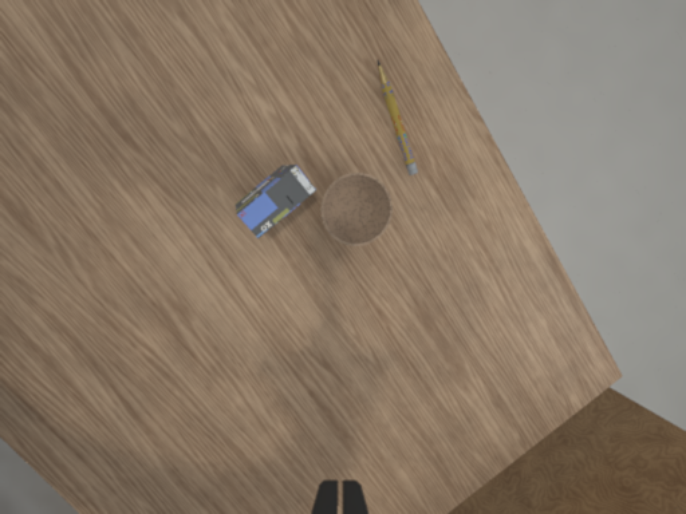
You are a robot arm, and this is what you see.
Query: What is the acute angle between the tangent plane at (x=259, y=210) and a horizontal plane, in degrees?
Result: 0
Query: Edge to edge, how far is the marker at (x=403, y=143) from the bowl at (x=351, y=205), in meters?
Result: 0.045
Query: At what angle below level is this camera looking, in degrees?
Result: 74
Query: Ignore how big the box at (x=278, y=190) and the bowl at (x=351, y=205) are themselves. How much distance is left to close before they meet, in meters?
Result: 0.026
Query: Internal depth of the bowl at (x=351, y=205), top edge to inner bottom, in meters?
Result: 0.024
